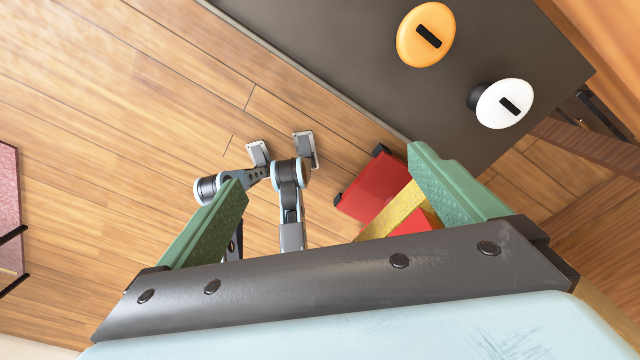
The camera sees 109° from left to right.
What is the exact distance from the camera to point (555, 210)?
1.259 meters

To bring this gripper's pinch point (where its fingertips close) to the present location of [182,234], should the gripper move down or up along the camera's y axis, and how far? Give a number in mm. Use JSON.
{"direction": "down", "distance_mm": 30}

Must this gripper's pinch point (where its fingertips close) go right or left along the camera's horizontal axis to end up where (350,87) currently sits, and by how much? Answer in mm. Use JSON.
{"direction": "right", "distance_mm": 27}

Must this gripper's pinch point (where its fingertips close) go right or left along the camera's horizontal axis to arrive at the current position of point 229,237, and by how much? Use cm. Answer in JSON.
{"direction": "left", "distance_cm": 5.3}

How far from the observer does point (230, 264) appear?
69 millimetres

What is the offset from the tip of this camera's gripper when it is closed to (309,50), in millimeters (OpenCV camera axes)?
(-11, -109, 47)

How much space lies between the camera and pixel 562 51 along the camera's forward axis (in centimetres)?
19.7

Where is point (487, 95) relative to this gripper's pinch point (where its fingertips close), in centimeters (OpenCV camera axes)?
(13.3, -6.4, 3.1)

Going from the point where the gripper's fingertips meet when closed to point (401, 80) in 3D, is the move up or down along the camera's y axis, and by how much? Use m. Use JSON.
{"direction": "up", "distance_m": 0.087}

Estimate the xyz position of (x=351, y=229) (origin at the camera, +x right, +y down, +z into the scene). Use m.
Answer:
(0.185, 0.291, 1.347)

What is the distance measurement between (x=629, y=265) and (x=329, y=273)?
1616 millimetres

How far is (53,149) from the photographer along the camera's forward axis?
1.108 meters

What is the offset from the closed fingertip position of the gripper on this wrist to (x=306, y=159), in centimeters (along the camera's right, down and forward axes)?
(-4.5, -6.2, 58.9)

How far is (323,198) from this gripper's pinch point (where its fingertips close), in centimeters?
108.9

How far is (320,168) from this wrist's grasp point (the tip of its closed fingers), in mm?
992

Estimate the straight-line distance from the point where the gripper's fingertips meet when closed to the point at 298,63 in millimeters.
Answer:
109

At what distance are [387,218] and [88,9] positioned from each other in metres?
1.275

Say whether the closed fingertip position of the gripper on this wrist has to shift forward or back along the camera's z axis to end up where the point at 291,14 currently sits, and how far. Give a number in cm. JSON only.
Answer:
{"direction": "forward", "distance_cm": 3.4}

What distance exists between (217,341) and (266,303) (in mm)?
12

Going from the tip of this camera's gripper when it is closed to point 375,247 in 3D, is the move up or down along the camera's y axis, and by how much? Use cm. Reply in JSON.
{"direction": "down", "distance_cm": 2.2}
